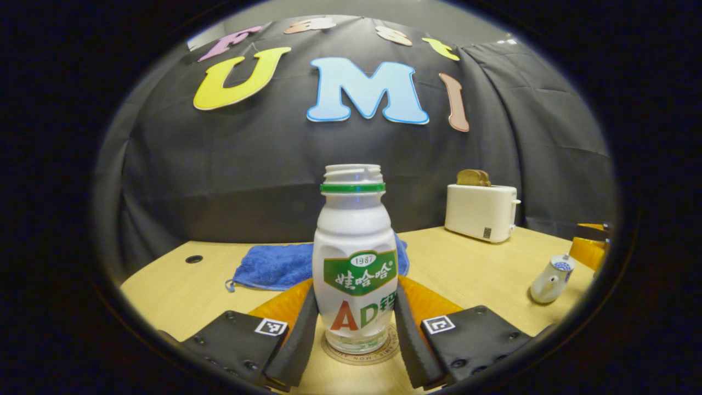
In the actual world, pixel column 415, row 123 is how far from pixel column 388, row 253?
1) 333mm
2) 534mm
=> 2
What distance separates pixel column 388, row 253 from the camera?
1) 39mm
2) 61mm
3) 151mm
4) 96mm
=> 4
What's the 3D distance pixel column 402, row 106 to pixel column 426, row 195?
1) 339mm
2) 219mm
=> 1
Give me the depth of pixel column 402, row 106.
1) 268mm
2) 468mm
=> 2
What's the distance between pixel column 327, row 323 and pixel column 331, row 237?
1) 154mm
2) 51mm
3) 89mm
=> 3
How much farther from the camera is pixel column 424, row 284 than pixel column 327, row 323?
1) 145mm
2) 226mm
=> 1
